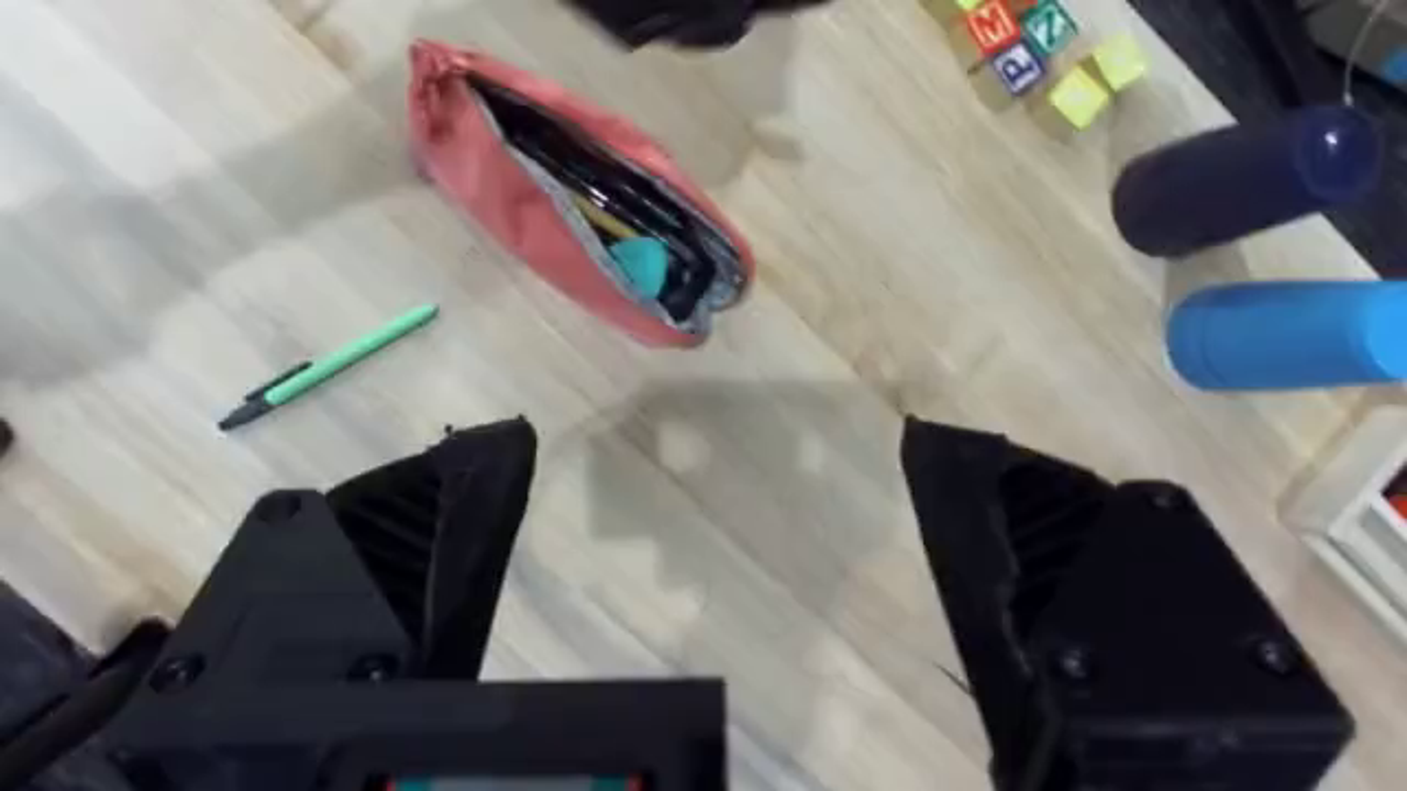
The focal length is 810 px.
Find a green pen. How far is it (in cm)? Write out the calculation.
Pixel: (304, 374)
Edges: (218, 426), (430, 306)
Size in the image = sqrt((430 - 218)**2 + (426 - 306)**2) = 244 px
Physical size ~ 14.6 cm
Depth = focal length * physical size / size in the image = 810 * 14.6 / 244 = 48.5 cm
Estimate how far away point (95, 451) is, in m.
0.485
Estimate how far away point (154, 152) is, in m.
0.485
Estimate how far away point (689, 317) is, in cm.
47.9
